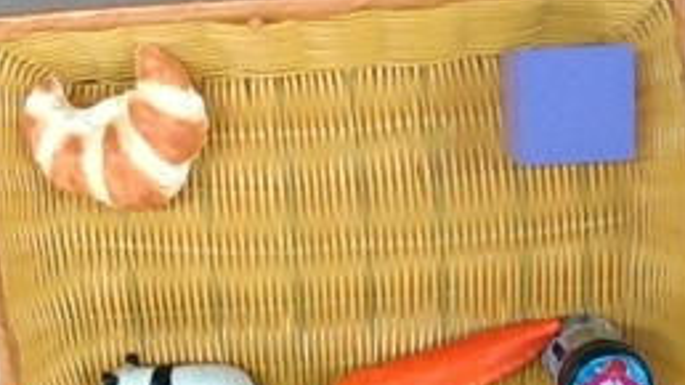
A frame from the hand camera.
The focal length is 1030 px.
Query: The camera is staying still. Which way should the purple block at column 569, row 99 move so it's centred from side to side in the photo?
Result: left
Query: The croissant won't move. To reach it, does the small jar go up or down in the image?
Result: up
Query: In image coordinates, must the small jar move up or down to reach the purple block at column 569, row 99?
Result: up
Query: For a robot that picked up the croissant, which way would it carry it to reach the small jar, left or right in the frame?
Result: right
